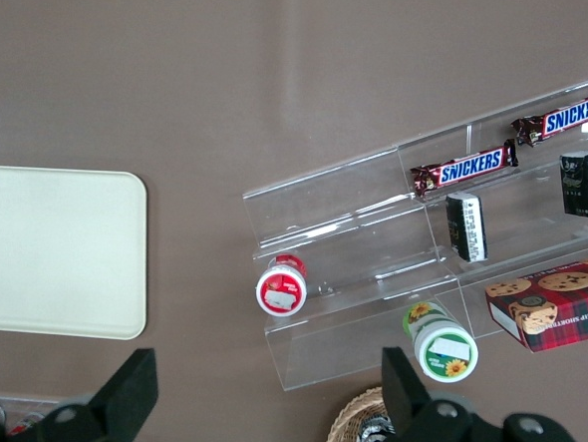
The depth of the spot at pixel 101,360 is 638 millimetres.
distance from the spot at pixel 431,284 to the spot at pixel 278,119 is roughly 314 millimetres
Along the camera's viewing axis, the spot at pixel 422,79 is 548 millimetres out.
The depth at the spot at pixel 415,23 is 539 millimetres.
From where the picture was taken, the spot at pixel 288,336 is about 559 millimetres away.
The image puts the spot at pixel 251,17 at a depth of 551 millimetres.
